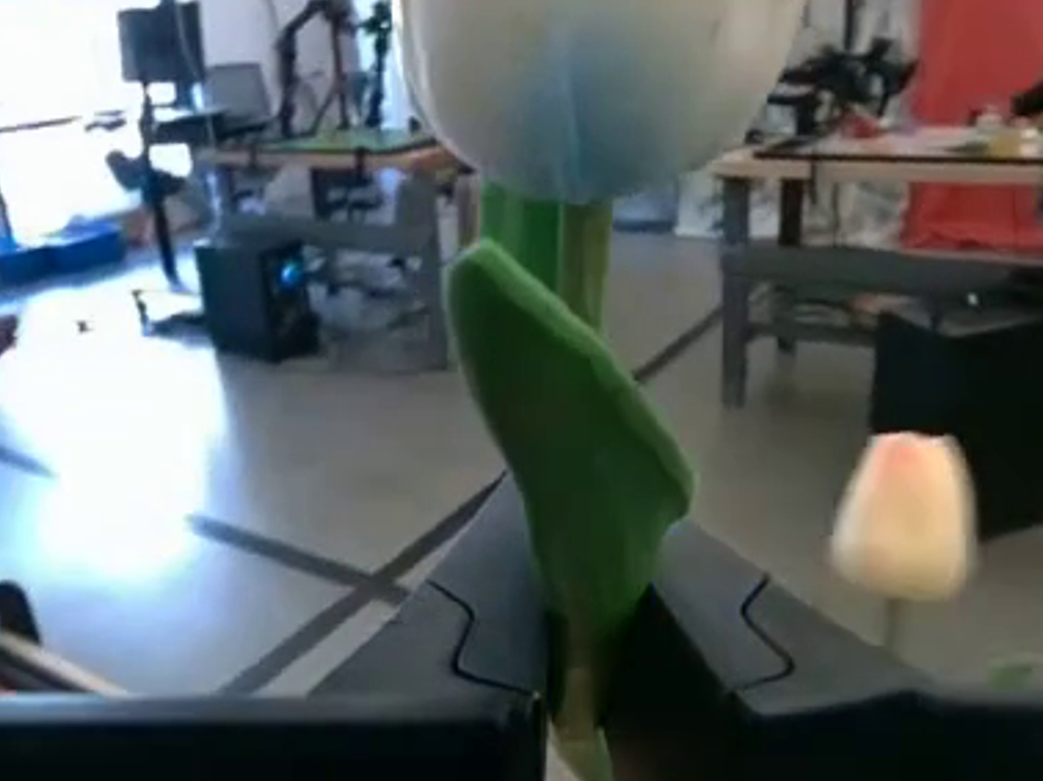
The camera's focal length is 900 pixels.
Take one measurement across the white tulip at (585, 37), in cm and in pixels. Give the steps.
Real span ≈ 3.5 cm
Endpoints: (401, 37), (790, 37)
Span in pixels = 790 − 401 = 389 px
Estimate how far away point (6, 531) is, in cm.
257.6
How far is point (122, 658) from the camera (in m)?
2.005
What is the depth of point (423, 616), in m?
0.068
